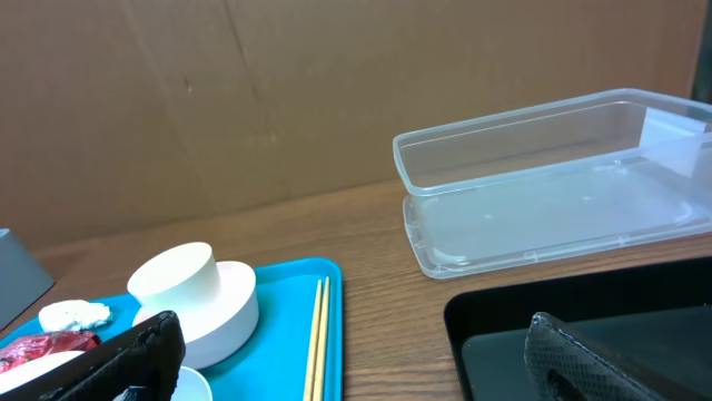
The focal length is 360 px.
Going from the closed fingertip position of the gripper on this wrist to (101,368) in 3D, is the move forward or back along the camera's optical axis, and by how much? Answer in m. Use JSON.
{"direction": "back", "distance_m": 0.029}

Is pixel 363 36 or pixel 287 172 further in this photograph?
pixel 287 172

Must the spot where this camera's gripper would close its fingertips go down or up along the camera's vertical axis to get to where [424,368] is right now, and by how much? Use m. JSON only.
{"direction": "down", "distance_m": 0.102}

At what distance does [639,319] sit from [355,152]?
43.8cm

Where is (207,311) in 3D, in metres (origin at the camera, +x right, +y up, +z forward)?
(-0.132, -0.102, 0.327)

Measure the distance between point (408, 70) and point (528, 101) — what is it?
204 millimetres

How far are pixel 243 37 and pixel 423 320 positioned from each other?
46.4 cm

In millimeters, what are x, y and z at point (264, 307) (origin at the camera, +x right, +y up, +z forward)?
(-97, -120, 396)

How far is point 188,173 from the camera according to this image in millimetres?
634

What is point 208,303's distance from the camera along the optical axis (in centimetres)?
33.1

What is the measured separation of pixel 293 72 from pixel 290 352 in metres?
0.407

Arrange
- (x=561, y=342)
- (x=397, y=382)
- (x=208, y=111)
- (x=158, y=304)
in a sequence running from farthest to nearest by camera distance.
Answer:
(x=208, y=111) → (x=158, y=304) → (x=397, y=382) → (x=561, y=342)

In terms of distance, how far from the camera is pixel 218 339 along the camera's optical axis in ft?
1.034

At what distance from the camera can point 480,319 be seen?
0.299 m

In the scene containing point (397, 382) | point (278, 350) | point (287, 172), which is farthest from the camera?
point (287, 172)

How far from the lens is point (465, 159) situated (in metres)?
0.500

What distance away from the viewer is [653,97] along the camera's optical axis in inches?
16.91

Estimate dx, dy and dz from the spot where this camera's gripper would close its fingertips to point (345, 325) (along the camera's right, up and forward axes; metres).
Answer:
(-0.007, -0.088, 0.256)

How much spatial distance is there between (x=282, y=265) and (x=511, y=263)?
0.259m

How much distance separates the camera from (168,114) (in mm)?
585

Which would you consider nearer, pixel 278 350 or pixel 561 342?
pixel 561 342

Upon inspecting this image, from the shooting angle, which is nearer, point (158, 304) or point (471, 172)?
point (158, 304)

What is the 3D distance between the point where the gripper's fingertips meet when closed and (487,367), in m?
0.231

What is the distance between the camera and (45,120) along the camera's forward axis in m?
0.590

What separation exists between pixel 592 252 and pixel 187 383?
1.284 ft

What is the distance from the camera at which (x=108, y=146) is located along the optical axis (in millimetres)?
611

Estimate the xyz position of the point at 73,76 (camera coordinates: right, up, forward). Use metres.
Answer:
(-0.435, 0.191, 0.557)
